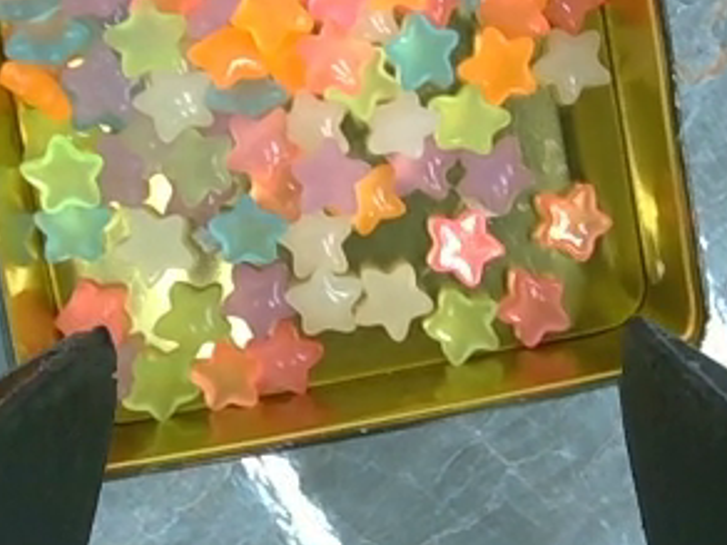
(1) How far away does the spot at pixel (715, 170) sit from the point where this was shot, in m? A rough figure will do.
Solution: Approx. 0.29 meters
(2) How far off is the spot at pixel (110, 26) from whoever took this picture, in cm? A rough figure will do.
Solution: Approx. 25 centimeters
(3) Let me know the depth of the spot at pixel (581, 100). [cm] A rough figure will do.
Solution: Approx. 28 centimeters
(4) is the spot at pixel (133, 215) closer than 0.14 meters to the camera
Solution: No
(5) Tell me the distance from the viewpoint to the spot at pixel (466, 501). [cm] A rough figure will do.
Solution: Approx. 30 centimeters
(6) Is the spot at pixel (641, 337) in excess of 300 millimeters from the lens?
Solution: No
